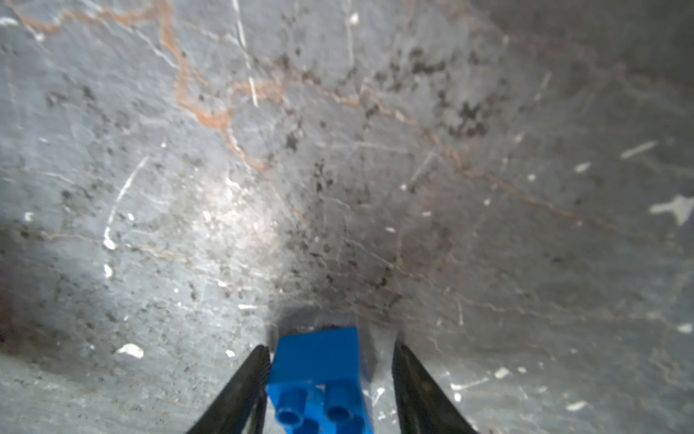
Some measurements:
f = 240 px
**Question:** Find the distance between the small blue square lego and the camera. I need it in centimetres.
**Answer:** 8.4

